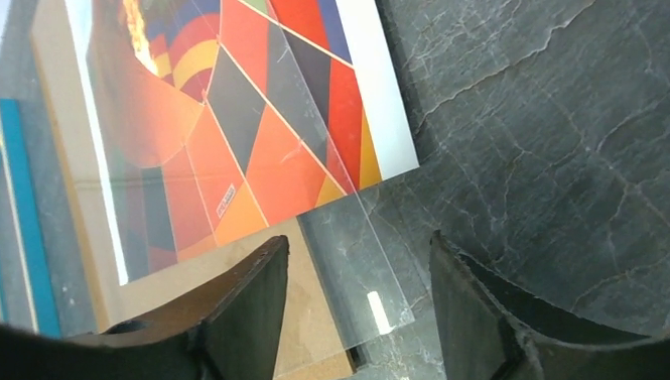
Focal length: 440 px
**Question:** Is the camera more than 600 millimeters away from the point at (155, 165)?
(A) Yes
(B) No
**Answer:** (B)

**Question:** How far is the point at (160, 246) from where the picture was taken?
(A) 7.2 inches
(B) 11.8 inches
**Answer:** (B)

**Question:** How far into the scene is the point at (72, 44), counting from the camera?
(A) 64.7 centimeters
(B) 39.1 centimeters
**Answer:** (B)

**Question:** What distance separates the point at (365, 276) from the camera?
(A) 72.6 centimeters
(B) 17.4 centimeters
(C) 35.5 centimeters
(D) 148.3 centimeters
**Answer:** (B)

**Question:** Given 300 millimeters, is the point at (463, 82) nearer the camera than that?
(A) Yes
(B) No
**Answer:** (A)

